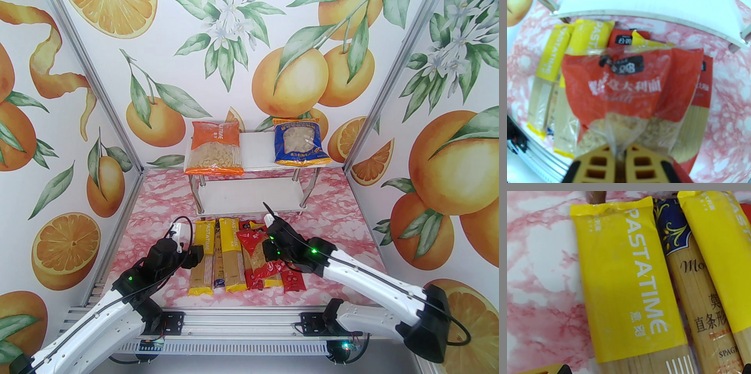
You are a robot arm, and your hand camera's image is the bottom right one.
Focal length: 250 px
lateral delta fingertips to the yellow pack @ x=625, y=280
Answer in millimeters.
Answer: Approximately 17 millimeters to the left.
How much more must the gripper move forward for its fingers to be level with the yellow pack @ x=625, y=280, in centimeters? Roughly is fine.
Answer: Around 13 centimeters to go.
